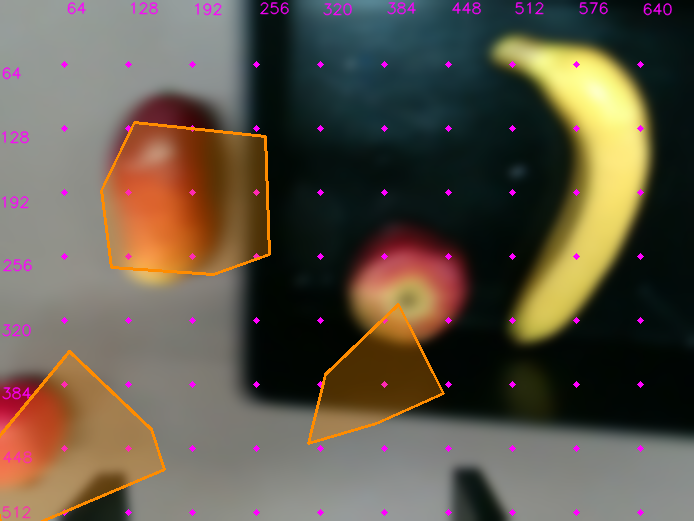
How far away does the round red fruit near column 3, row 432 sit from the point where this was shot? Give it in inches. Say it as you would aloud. fifteen inches
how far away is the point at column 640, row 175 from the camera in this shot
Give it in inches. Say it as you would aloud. thirteen inches
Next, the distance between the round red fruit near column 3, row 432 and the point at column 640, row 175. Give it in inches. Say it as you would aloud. seventeen inches
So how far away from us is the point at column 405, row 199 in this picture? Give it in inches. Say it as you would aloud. fifteen inches
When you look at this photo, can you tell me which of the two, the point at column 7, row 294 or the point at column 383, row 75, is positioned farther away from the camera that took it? the point at column 7, row 294
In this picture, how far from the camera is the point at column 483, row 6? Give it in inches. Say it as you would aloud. thirteen inches
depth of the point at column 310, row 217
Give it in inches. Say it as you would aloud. fifteen inches
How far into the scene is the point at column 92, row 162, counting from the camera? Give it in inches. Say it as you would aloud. fourteen inches
